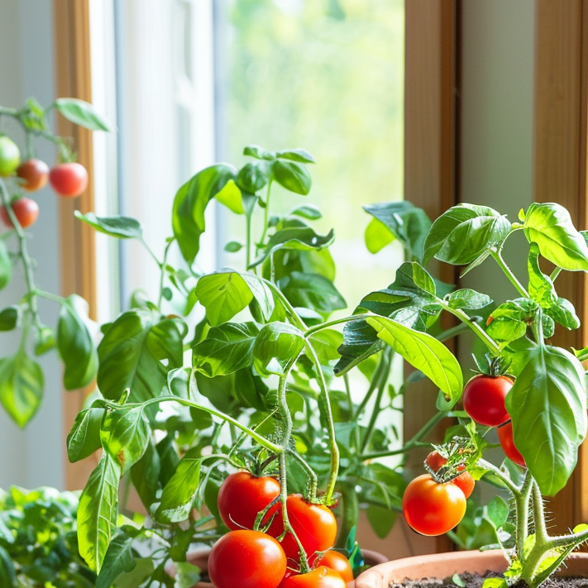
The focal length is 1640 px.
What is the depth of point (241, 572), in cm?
95.4
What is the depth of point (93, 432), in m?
1.01
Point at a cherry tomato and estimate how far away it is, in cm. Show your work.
Location: (246, 566)
Edge pixels: (209, 571), (284, 560)
Apparent span = √((284 − 209)² + (571 − 560)²) = 76 px
True span ≈ 4.4 cm
Distance from the camera = focal length × true span ÷ apparent span = 1640 × 4.4 ÷ 76 = 94.9 cm
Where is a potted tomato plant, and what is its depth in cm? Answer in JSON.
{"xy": [251, 448], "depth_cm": 113.5}
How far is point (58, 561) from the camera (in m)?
1.37
